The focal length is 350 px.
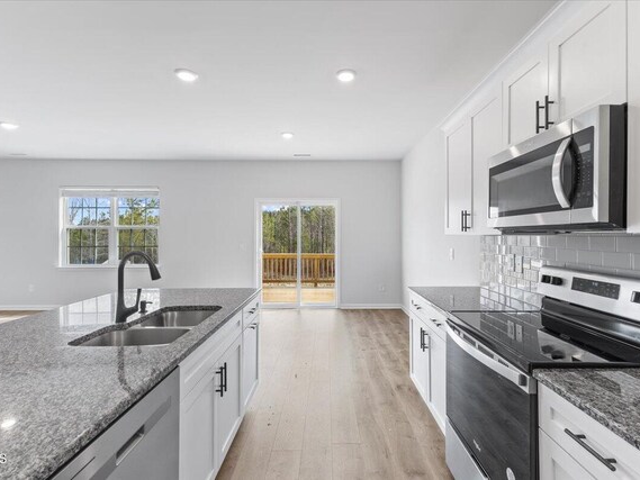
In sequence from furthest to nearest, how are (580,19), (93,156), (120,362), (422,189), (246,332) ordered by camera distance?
(93,156), (422,189), (246,332), (580,19), (120,362)

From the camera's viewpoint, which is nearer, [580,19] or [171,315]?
[580,19]

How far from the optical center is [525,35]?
221cm

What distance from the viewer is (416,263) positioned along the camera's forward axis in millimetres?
4990

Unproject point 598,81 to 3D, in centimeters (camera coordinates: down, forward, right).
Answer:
(-57, 124, 101)

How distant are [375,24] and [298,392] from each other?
2.71m

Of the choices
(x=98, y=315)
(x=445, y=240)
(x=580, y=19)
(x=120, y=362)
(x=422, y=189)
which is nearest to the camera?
(x=120, y=362)

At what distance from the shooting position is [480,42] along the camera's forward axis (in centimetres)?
232

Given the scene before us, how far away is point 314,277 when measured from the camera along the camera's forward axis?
6.14 meters

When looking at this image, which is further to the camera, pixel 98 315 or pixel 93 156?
pixel 93 156

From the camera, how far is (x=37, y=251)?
6.07 metres

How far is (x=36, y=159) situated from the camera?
6.03m

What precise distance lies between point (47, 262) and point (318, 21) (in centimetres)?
632

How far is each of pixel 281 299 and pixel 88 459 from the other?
5474 mm

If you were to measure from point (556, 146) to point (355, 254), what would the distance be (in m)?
4.72

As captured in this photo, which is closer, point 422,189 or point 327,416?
point 327,416

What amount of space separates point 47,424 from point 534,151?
1857mm

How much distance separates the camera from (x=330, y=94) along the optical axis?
3229mm

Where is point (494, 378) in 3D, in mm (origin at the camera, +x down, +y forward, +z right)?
(526, 1315, 663)

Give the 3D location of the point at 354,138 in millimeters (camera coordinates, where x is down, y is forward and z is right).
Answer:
(-1357, 4693, 472)

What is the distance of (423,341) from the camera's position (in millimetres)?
2405

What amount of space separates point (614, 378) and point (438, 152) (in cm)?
347

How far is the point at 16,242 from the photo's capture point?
19.9 feet
